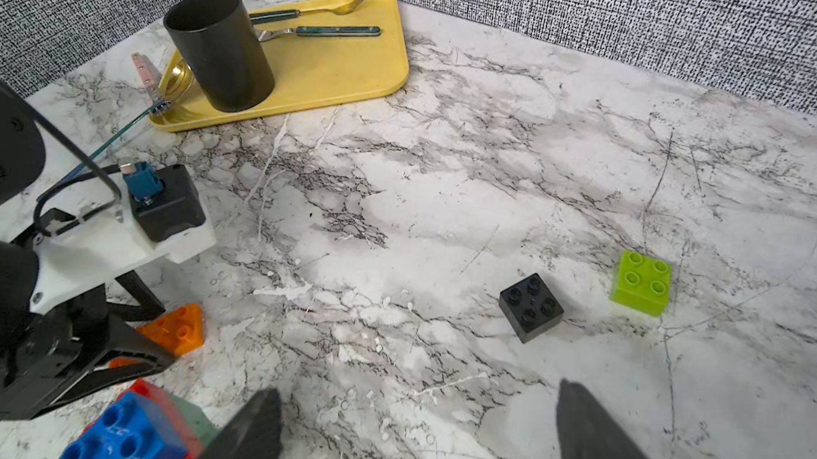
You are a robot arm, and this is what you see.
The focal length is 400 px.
[request] What is the lateral distance, with direction, from the gripper tips to the black mug in m? No need to be exact. Leave out the unit. Positive means right.
[reply] -0.21
[request] Could you estimate how far the lime brick at pixel (641, 285) is from the fingertips of the gripper in m? No need to be exact. Leave out the unit.
[reply] 0.24
[request] Give the along-axis distance from the fingertip plane to the black mug. I need it in m. No need to be exact. Leave out the unit.
[reply] 0.36
